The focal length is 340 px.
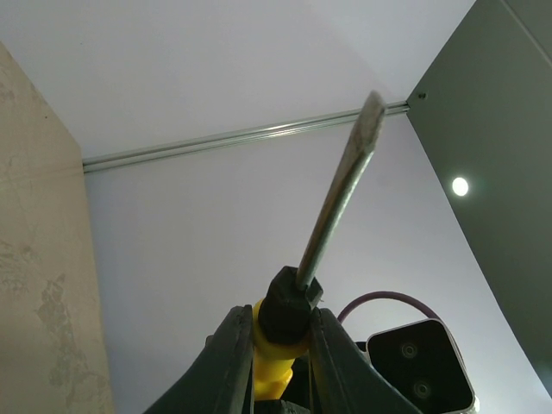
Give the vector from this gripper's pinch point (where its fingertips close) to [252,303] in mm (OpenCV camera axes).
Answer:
(-59, 185, 679)

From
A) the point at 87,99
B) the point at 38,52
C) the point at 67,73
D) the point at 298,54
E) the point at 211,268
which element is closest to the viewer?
the point at 38,52

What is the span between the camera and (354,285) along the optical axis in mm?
830

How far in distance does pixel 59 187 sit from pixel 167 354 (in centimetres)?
39.7

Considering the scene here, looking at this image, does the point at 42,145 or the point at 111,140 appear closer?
the point at 42,145

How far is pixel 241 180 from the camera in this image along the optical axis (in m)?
0.891

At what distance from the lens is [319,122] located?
3.219ft

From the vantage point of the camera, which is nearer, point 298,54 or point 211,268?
point 298,54

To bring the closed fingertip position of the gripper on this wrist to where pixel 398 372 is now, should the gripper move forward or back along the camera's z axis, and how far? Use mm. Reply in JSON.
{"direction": "forward", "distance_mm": 76}

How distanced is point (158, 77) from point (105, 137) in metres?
0.225

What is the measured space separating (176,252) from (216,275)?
0.111 meters

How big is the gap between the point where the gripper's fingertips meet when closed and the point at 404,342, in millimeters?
112

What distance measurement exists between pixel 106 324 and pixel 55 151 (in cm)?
36.7

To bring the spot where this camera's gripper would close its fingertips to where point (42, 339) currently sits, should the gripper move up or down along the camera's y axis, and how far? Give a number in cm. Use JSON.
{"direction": "down", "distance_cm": 13.6}

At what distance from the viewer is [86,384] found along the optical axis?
52.5 centimetres

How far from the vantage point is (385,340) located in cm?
18.3

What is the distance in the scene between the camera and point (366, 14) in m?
0.685

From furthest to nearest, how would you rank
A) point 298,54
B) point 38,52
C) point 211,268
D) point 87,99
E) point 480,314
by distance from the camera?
point 480,314
point 211,268
point 298,54
point 87,99
point 38,52

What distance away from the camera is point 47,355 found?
43.2cm

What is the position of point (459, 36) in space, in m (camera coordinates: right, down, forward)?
(0.466, -0.439, 0.854)

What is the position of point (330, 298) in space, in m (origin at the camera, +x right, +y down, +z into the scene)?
(0.128, 0.218, 0.809)

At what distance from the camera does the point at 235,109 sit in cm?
84.0

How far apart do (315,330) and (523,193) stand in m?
0.872

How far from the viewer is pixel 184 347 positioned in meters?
0.718

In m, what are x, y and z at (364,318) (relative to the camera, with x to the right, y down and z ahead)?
(0.209, 0.265, 0.805)

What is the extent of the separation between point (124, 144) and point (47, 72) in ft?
0.849
